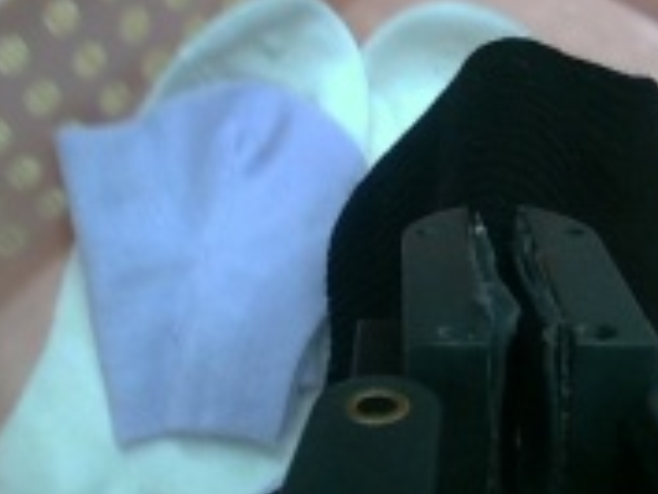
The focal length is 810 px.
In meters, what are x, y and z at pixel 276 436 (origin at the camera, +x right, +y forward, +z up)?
(-0.012, 0.199, -0.046)

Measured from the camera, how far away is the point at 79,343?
0.227 m

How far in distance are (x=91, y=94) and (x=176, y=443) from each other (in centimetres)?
9.2

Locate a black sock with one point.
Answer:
(566, 139)

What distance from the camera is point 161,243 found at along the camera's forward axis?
8.42 inches

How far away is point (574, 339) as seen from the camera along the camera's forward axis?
7.3cm

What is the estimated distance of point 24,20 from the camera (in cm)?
19.1

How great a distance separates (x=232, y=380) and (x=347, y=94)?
90 millimetres

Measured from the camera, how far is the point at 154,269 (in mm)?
212

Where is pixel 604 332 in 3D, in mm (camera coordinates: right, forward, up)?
(26, 74, -8)

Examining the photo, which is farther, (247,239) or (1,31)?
(247,239)

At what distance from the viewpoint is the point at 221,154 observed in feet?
0.740

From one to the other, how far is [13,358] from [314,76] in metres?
0.116

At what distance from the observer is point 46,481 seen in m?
0.211

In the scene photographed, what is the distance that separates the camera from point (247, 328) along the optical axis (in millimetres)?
206

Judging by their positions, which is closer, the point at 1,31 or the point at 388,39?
the point at 1,31

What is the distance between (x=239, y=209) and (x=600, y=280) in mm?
148

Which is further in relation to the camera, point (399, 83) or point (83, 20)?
point (399, 83)
